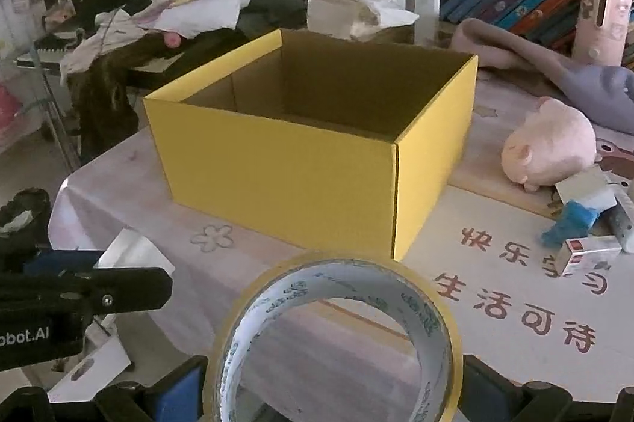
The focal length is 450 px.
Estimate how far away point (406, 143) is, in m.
0.28
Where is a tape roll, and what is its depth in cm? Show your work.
Position in the image: (391, 287)
Edge pixels: (209, 364), (462, 378)
Span in the image = sqrt((462 - 209)^2 + (378 - 364)^2) = 253 px
True span: about 7.3 cm
Distance = focal length * true span / span in the image = 450 * 7.3 / 253 = 13.0 cm
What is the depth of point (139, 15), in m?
0.86
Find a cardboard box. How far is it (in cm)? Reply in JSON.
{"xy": [310, 141], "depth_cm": 30.2}
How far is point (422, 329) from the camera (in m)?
0.14
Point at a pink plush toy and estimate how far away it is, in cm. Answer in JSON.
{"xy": [555, 143], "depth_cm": 39.2}
